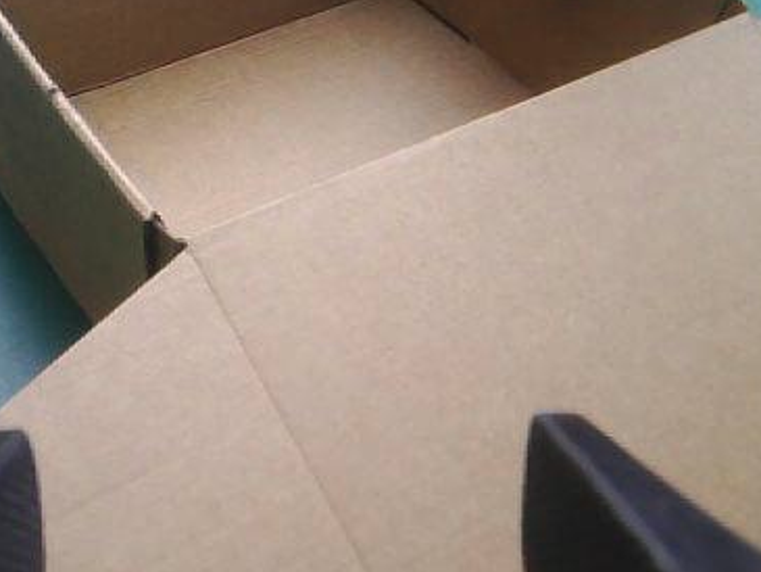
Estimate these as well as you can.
Taken left-right from the claw, the box at 180,55 is located 4 centimetres to the left.
To be level with the box at 180,55, the gripper must still advance 42 centimetres.
